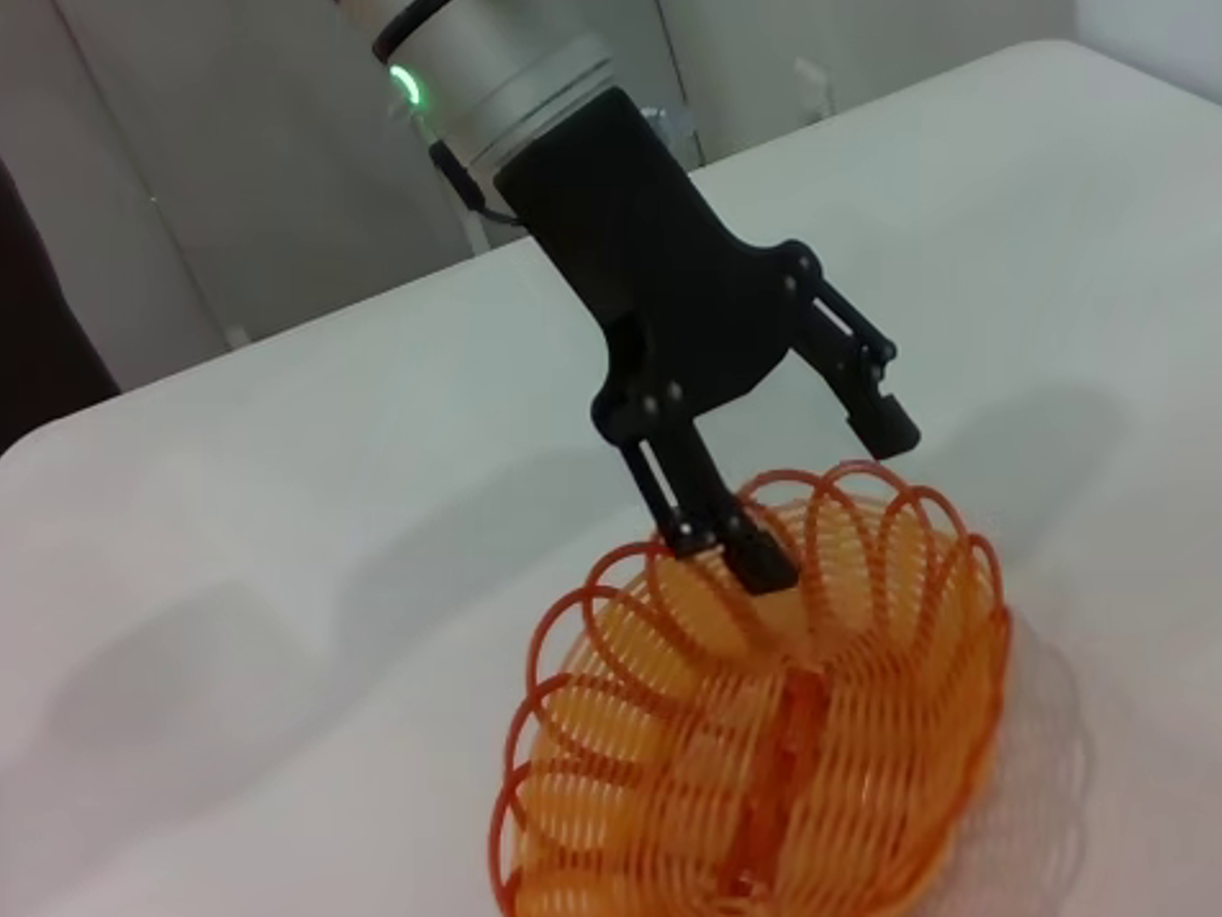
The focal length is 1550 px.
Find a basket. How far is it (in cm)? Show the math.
Location: (758, 738)
Endpoints: (527, 689), (1005, 689)
Apparent size = 1005 − 527 = 478 px
Actual size ≈ 13.7 cm
Depth = focal length × actual size ÷ apparent size = 1550 × 13.7 ÷ 478 = 44.4 cm
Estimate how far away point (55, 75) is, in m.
1.896
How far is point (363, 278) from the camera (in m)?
2.155
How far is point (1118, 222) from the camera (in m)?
0.705
